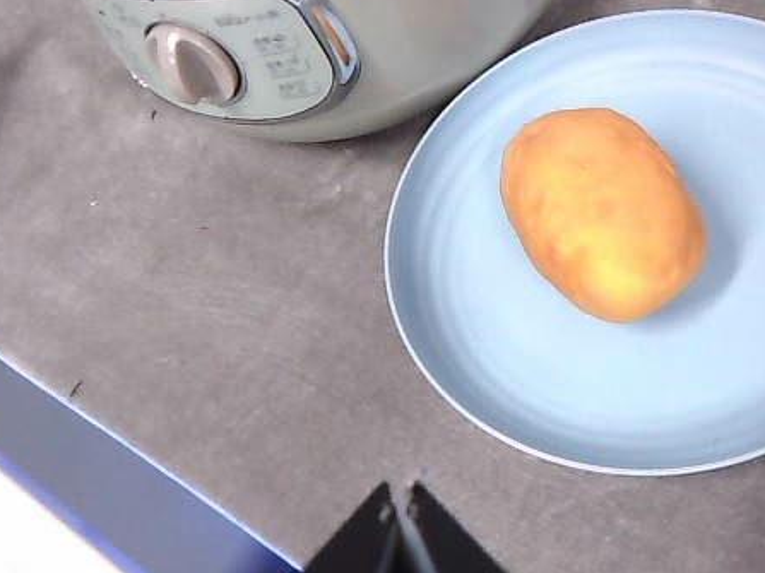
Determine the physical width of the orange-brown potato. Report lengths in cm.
5.8
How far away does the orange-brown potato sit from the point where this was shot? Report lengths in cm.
26.6
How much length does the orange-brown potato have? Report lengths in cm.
8.4
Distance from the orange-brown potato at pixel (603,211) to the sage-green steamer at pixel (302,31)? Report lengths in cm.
13.2
